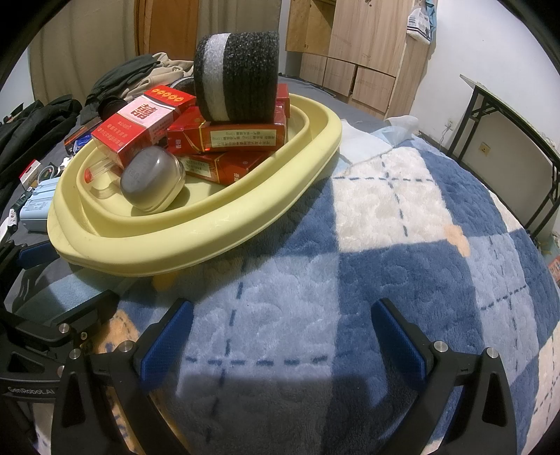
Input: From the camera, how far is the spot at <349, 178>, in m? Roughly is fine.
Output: Roughly 0.21 metres from the viewpoint.
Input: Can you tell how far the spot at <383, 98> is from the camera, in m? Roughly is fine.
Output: About 1.27 metres.
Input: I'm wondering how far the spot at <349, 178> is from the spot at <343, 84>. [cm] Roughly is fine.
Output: My estimate is 184 centimetres.
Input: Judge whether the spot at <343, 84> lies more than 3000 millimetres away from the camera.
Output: No.
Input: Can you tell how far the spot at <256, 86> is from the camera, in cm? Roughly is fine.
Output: 12 centimetres.
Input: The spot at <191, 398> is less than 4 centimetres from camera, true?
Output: No.
